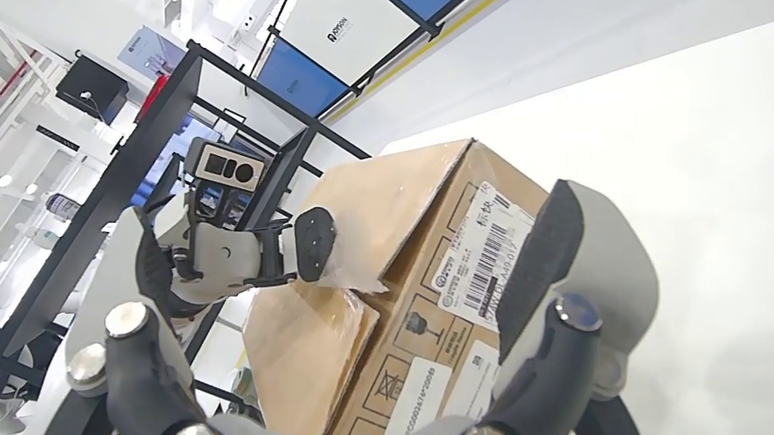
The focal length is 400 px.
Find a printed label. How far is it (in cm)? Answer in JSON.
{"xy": [483, 260], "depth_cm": 25.6}
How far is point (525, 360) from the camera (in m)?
0.068
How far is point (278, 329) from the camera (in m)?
0.364
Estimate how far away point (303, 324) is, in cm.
31.4
